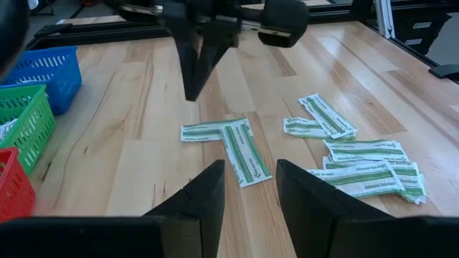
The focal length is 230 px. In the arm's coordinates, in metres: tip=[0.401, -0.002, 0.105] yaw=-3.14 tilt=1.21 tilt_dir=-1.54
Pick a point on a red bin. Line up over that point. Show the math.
Red bin: at (16, 190)
Where the gripper would land: below the picture
Offset right in the picture ≈ -0.205 m
Offset up in the picture ≈ 0.047 m
Picture right, in the arm's axes = (cos(yaw), sin(yaw)) = (cos(-3.14), sin(-3.14)) = (-1.000, -0.002)
Picture up, in the arm's axes = (-sin(yaw), cos(yaw)) = (0.002, -1.000)
Move = offset right × picture right + offset up × picture up = -0.205 × (-1.000, -0.002) + 0.047 × (0.002, -1.000) = (0.205, -0.047) m
New position = tip + move = (0.401, -0.002) + (0.205, -0.047) = (0.606, -0.049) m
Distance to move = √(0.205² + (-0.047)²) = 0.210 m
Lined up before moving (within 0.02 m)? 0.210 ≥ 0.02, so no
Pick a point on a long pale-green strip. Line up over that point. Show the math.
Long pale-green strip: at (238, 155)
Where the gripper would land: below the picture
Offset right in the picture ≈ -0.013 m
Offset up in the picture ≈ 0.113 m
Picture right, in the arm's axes = (cos(yaw), sin(yaw)) = (cos(-3.14), sin(-3.14)) = (-1.000, -0.002)
Picture up, in the arm's axes = (-sin(yaw), cos(yaw)) = (0.002, -1.000)
Move = offset right × picture right + offset up × picture up = -0.013 × (-1.000, -0.002) + 0.113 × (0.002, -1.000) = (0.013, -0.113) m
New position = tip + move = (0.401, -0.002) + (0.013, -0.113) = (0.414, -0.115) m
Distance to move = √(0.013² + (-0.113)²) = 0.114 m
Lined up before moving (within 0.02 m)? 0.114 ≥ 0.02, so no
